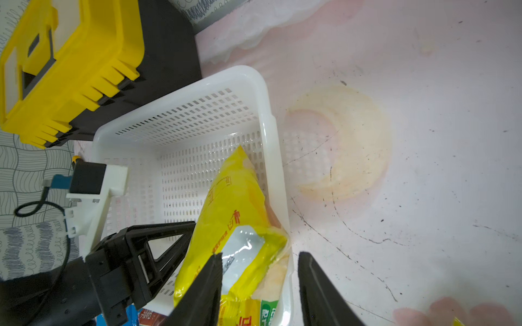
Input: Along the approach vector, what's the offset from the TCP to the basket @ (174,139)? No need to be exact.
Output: 27 centimeters
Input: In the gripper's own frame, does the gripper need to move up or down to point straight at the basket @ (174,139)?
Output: down
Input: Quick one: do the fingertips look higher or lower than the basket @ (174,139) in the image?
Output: lower
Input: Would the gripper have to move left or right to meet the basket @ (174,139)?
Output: left
